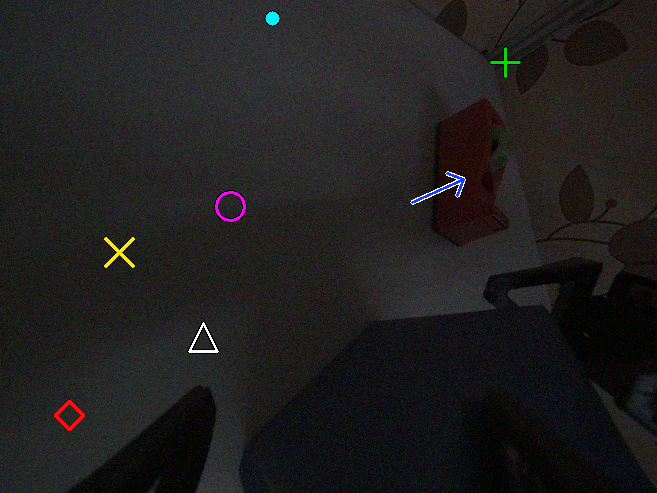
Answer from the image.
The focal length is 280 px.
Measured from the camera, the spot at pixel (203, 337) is 16 centimetres away.
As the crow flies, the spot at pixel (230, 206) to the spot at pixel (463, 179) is 26 centimetres.
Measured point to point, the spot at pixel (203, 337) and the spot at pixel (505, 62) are 78 centimetres apart.
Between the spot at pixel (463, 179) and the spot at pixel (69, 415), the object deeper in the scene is the spot at pixel (463, 179).
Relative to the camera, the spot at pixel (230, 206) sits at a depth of 18 centimetres.
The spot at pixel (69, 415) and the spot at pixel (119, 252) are 7 centimetres apart.
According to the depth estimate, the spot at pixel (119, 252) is 15 centimetres from the camera.
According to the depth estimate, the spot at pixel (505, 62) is 59 centimetres from the camera.
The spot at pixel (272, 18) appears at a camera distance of 23 centimetres.
